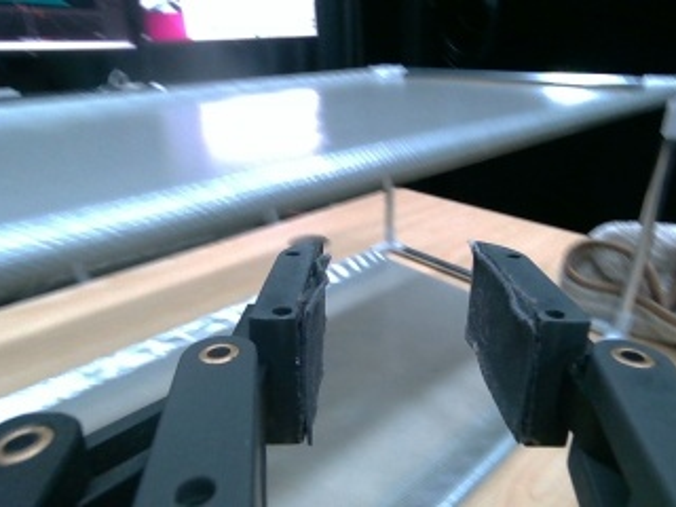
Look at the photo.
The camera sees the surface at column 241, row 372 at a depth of 6.6 cm.
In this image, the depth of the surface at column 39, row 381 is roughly 35.7 cm.
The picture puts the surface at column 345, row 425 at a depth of 29.8 cm.
